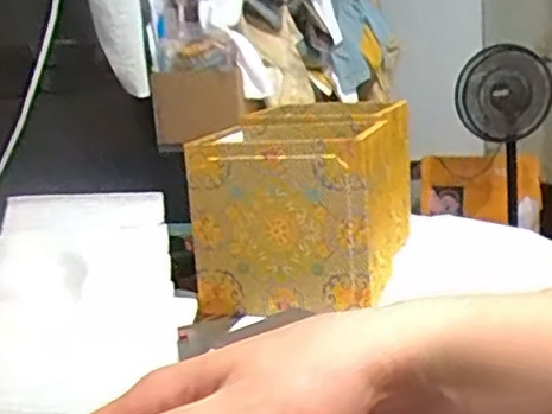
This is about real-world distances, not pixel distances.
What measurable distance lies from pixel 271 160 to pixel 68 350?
0.253 meters

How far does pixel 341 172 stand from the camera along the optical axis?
70.2 centimetres

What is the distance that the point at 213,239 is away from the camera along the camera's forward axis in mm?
753

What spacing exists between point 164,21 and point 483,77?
4.518 ft

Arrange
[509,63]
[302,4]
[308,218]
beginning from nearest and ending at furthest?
[308,218]
[302,4]
[509,63]

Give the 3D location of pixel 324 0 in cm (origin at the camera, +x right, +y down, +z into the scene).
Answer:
(12.0, -51.0, 180.6)

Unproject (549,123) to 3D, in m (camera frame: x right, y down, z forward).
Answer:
(1.046, -0.318, 2.775)

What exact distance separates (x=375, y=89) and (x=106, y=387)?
55.37 inches

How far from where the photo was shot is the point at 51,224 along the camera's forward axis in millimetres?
634

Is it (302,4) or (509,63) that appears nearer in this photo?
(302,4)

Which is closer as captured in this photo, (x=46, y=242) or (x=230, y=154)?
(x=46, y=242)

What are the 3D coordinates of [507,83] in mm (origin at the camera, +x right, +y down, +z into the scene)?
(827, -441, 2592)

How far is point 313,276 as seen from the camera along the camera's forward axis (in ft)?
2.391

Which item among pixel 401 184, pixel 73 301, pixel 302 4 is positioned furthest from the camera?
pixel 302 4

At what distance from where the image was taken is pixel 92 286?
63.2cm

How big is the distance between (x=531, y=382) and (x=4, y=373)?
0.454 metres

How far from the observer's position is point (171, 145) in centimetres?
153.0

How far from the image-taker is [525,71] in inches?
99.42

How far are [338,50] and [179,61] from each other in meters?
0.455

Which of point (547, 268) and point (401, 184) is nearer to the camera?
point (401, 184)

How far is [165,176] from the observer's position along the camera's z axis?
1574 mm

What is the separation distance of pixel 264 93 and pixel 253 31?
14.9cm

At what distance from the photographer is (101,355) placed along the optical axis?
66.4 cm
